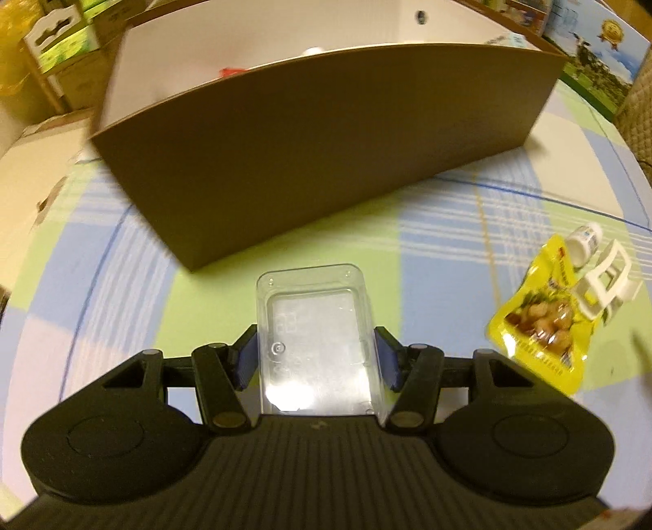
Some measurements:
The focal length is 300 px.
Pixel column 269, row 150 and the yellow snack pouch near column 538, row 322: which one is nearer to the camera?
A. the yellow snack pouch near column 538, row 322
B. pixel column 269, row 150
B

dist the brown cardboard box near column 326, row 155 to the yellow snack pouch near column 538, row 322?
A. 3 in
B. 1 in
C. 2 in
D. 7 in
D

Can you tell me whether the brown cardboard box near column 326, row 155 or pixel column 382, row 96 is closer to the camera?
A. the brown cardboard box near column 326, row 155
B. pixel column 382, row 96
B

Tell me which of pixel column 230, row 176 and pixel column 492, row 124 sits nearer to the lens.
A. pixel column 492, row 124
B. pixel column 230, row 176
B

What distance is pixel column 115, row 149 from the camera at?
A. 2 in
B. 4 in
B

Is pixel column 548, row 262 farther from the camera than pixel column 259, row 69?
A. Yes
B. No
A

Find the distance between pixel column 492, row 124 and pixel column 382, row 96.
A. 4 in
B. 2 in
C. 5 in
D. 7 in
C

